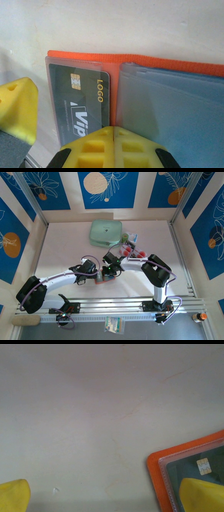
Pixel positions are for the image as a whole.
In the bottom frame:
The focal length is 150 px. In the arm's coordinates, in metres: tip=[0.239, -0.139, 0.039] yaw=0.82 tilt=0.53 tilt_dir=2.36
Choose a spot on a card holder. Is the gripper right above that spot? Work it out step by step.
Card holder: at (156, 469)
Spot straight below the gripper: (103, 477)
Error right in the image ≈ 0.041 m
Error up in the image ≈ 0.006 m
Image right, in the arm's axes = (cos(yaw), sin(yaw)) = (cos(0.82), sin(0.82)) = (0.682, 0.731)
Image up, in the arm's axes = (-sin(yaw), cos(yaw)) = (-0.731, 0.682)
Move = error right × image right + error up × image up = 0.041 × (0.682, 0.731) + 0.006 × (-0.731, 0.682) = (0.024, 0.034) m
Goal = tip + move = (0.239, -0.139) + (0.024, 0.034) = (0.263, -0.105) m
Distance to move = √(0.024² + 0.034²) = 0.042 m
Lined up (within 0.02 m)? 0.042 ≥ 0.02, so no
